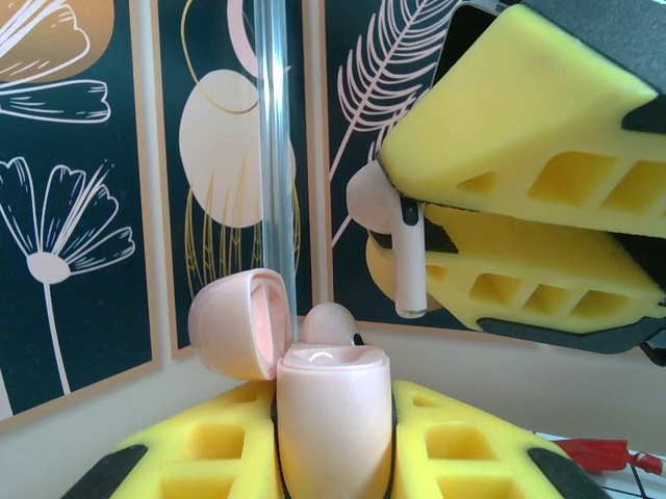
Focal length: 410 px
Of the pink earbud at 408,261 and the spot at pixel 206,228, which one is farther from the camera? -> The spot at pixel 206,228.
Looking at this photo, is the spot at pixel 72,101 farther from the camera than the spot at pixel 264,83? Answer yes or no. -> No.
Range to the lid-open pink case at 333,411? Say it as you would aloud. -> Seven centimetres.
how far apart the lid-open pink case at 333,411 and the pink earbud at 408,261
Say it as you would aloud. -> Three centimetres.
